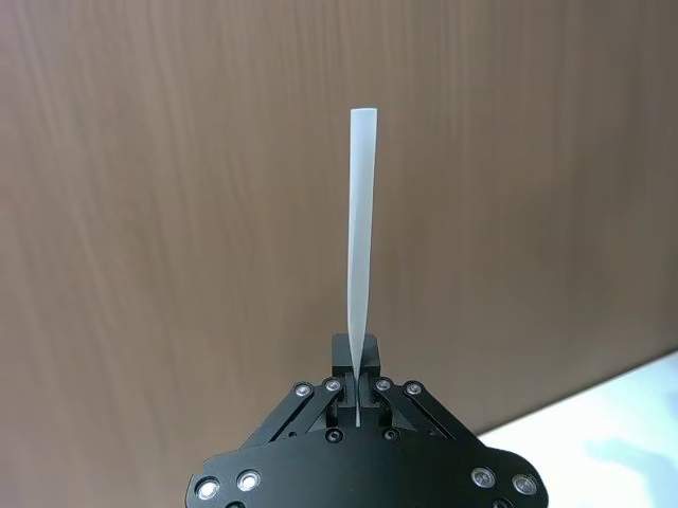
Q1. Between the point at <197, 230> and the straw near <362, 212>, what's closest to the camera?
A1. It looks like the straw near <362, 212> is nearer.

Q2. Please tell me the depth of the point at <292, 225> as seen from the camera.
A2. It's about 35.1cm away.

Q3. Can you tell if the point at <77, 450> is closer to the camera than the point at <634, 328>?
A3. yes

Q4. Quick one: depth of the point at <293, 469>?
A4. That's 10.6cm.

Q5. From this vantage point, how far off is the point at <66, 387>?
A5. That's 31.4cm.

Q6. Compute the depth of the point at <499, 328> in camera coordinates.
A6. I'd estimate 47.2cm.

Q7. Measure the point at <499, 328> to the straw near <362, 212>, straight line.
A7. Around 38.2cm, point to point.

